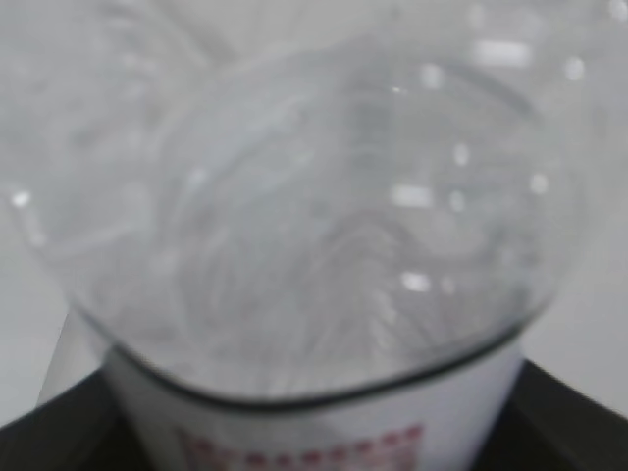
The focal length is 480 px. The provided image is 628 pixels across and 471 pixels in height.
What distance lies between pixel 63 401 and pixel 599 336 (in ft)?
0.954

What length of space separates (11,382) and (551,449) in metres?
0.391

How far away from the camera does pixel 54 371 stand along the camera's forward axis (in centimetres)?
39.1

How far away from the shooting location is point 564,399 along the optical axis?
76 millimetres

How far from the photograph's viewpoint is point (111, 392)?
0.253 feet

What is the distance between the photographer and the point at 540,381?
0.082 metres

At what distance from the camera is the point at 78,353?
1.293 ft

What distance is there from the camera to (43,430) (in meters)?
0.067

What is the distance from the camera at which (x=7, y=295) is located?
33.5cm

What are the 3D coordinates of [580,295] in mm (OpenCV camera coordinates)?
(157, 46, 288)

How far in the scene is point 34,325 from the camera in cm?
36.2

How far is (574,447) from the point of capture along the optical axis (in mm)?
62

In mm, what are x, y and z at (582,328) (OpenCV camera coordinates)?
(155, 65, 284)

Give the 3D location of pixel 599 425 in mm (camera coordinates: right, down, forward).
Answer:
(40, 29, 68)
